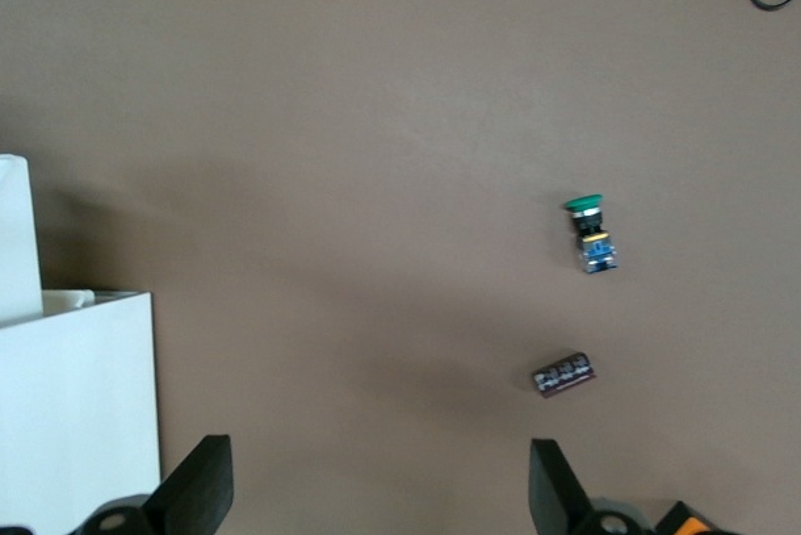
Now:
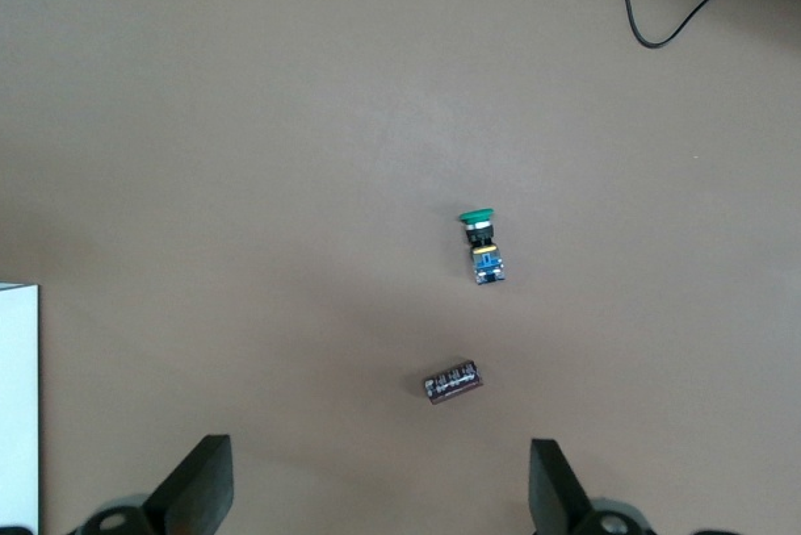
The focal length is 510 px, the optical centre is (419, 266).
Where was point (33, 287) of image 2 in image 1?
[146, 294]
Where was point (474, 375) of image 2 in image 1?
[588, 367]
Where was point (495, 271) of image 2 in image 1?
[607, 259]
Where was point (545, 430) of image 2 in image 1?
[663, 424]
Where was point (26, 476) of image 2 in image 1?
[149, 475]
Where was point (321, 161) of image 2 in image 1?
[419, 155]
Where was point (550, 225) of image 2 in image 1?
[662, 208]
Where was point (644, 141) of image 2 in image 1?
[763, 112]
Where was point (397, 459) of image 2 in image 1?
[506, 456]
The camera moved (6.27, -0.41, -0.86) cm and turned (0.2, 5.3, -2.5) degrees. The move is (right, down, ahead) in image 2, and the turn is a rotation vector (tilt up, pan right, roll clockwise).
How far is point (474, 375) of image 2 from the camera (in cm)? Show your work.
Same point in image 1: (588, 367)
Lens distortion: small
Without the rotation = (588, 367) rotated by (-0.2, -5.3, 2.5) degrees = (533, 372)
Disparity in x = 533 − 474 = 59 px
Pixels from centre = 533 − 419 = 114 px
Depth = (focal length × move right − pixels from centre × move ahead) ÷ disparity = (510 × 6.27 − 114 × (-0.86)) ÷ 59 = (3197.7 − (-98.04)) ÷ 59 = 3295.74 ÷ 59 = 55.9 cm
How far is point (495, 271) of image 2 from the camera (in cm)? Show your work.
Same point in image 1: (607, 259)
Lens distortion: small
Without the rotation = (607, 259) rotated by (-0.2, -5.3, 2.5) degrees = (555, 268)
Disparity in x = 555 − 495 = 60 px
Pixels from centre = 555 − 419 = 136 px
Depth = (focal length × move right − pixels from centre × move ahead) ÷ disparity = (510 × 6.27 − 136 × (-0.86)) ÷ 60 = (3197.7 − (-116.96)) ÷ 60 = 3314.66 ÷ 60 = 55.2 cm
